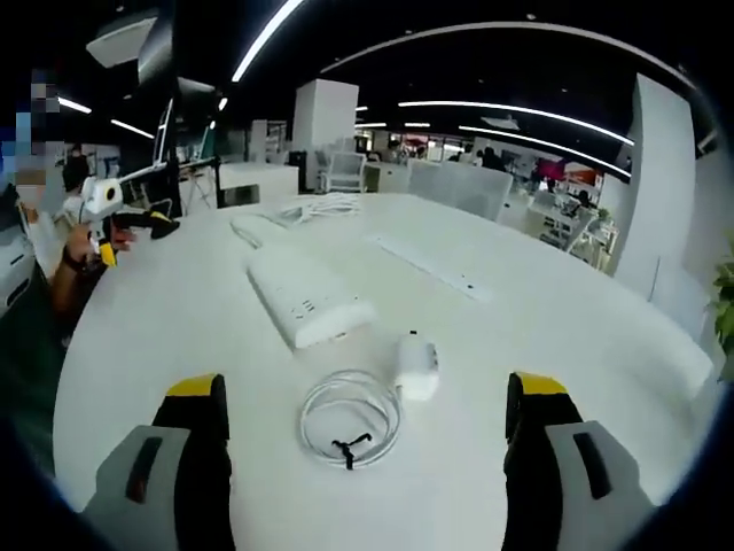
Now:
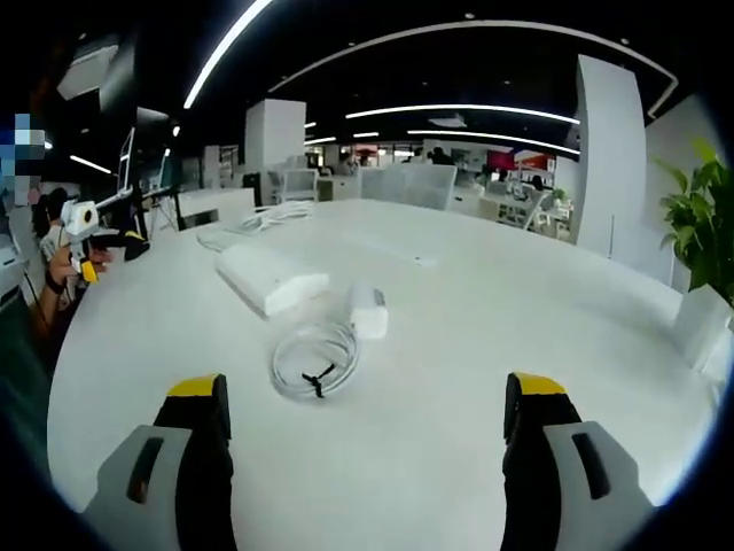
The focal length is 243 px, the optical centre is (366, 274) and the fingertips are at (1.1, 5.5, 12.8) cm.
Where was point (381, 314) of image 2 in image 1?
[432, 380]
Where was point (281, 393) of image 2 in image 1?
[307, 456]
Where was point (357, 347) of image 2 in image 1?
[399, 418]
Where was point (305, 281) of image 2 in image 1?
[345, 313]
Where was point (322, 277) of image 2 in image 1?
[365, 307]
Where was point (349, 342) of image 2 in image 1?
[390, 410]
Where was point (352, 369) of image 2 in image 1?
[390, 446]
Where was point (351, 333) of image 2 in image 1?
[394, 399]
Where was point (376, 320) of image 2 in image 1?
[425, 385]
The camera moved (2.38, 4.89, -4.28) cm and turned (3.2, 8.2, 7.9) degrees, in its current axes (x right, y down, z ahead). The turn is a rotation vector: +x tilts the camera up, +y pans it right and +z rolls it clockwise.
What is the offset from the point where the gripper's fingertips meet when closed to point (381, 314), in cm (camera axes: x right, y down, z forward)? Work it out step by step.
Match in image 1: (432, 380)
Lens distortion: too large to triangulate
Estimated depth ≈ 20.7 cm
Right of the camera = (x - centre x) · depth / focal length = (381 - 366) · 20.7 / 243 = 1.3 cm
Down from the camera = (y - centre y) · depth / focal length = (314 - 274) · 20.7 / 243 = 3.4 cm
Offset = (right, down, depth) - fingertips = (1.3, 3.4, 20.7) - (1.1, 5.5, 12.8) = (0.2, -2.1, 7.9) cm
If I closed now, would that point be between the fingertips? no
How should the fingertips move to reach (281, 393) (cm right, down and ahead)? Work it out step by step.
Match in image 1: (307, 456)
Lens distortion: too large to triangulate
Estimated depth ≈ 15.9 cm
Right of the camera ≈ -6.4 cm
Down from the camera ≈ 8.9 cm
Offset = (right, down, depth) - fingertips = (-6.4, 8.9, 15.9) - (1.1, 5.5, 12.8) = (-7.5, 3.4, 3.1) cm
If I closed now, would that point be between the fingertips? no
